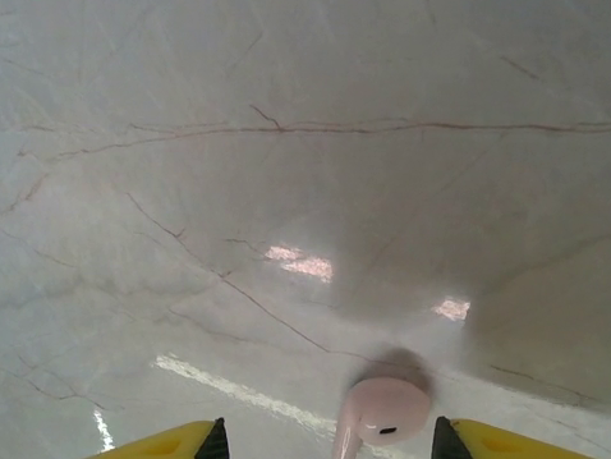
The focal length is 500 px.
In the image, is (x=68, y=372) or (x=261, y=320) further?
(x=68, y=372)

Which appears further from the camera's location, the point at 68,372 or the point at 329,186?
the point at 68,372

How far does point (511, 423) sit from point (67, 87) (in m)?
0.125

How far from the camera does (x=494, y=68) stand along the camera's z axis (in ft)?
0.268

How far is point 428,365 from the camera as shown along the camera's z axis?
105 mm

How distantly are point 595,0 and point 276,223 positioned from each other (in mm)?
68

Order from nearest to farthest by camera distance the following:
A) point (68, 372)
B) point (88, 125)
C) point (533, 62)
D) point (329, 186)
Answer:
point (533, 62)
point (329, 186)
point (88, 125)
point (68, 372)

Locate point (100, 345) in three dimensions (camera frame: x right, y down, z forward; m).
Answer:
(-0.061, 0.035, 0.149)

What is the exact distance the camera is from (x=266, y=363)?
0.124 metres

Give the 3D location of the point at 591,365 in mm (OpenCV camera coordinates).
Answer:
(54, 26, 91)

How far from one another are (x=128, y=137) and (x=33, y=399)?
0.113m

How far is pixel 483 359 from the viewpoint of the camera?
100 millimetres

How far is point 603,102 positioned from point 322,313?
6.7 centimetres

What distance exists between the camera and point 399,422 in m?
0.103

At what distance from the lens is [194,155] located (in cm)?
11.1

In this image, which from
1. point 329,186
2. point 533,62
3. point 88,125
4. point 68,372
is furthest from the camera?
point 68,372

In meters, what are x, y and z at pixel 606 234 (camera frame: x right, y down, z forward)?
(0.051, 0.001, 0.083)

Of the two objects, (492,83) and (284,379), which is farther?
(284,379)

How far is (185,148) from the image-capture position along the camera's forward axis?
0.112m

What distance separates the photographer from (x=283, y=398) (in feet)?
0.414

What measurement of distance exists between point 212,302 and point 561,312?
0.078 metres

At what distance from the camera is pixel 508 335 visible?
0.096 metres

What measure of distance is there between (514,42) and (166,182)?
0.254 feet
